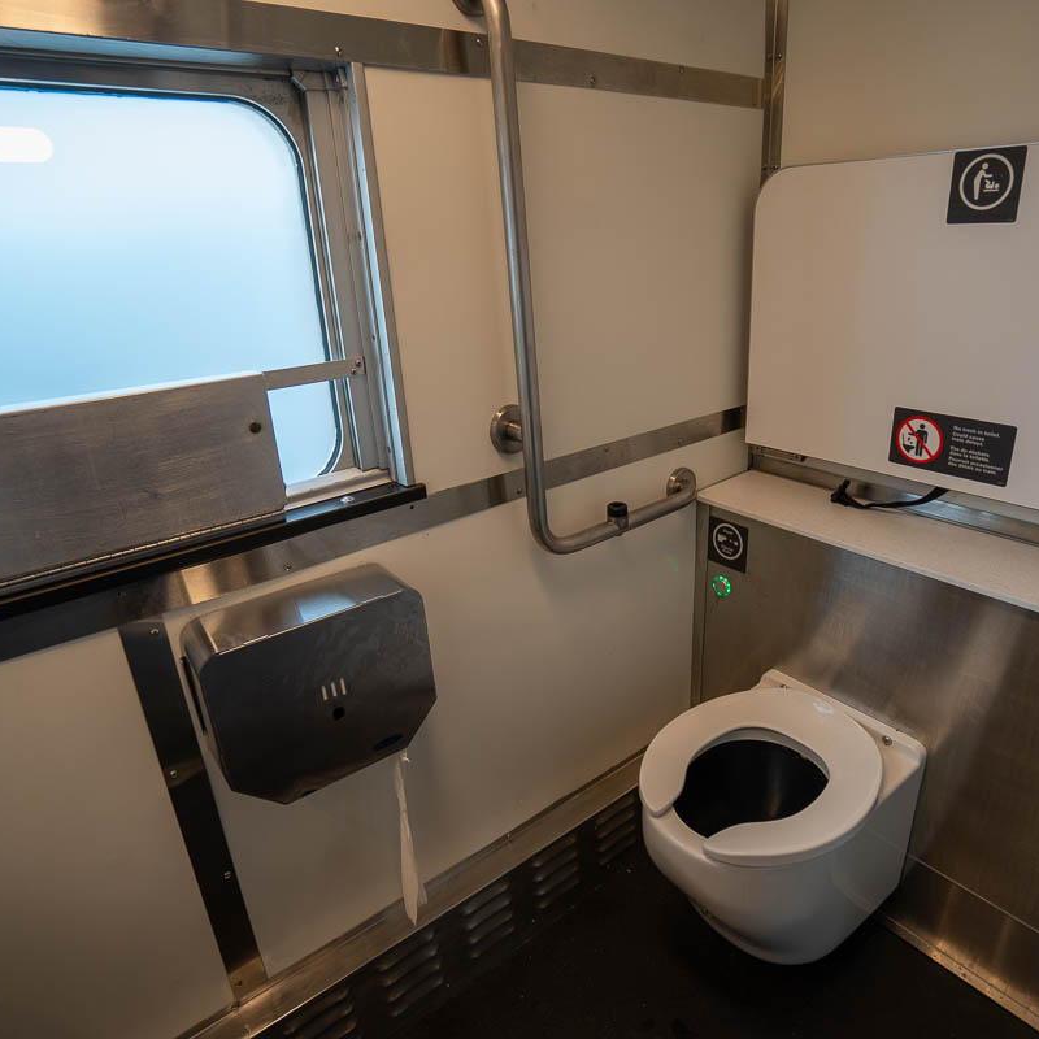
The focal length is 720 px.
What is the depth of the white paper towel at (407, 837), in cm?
129.3
